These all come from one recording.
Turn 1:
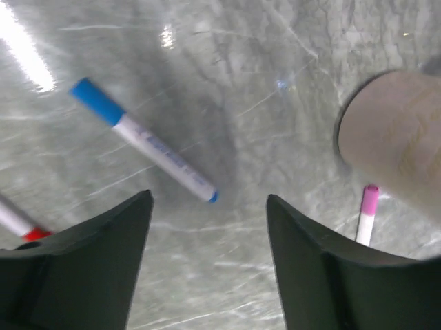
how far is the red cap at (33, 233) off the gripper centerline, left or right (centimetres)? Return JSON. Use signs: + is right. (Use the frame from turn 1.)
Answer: {"right_cm": -12.4}
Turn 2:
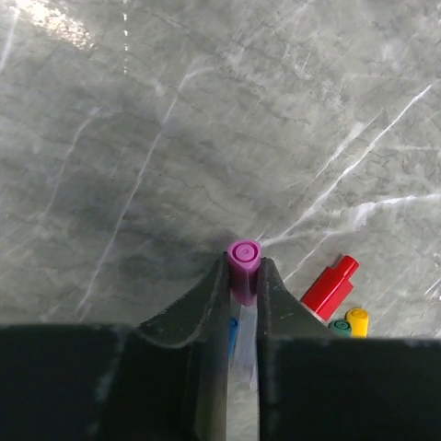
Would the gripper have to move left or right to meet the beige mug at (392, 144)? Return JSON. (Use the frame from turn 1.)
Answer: {"result": "right"}
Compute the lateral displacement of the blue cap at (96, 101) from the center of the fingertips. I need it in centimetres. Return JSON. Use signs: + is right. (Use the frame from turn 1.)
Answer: {"right_cm": -6.7}
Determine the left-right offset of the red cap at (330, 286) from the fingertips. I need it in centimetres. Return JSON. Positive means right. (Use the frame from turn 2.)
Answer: {"right_cm": 4.0}
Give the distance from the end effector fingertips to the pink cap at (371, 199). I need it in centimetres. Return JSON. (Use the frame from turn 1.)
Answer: {"result_cm": 19.2}
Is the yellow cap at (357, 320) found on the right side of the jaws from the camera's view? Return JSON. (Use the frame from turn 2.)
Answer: {"result": true}
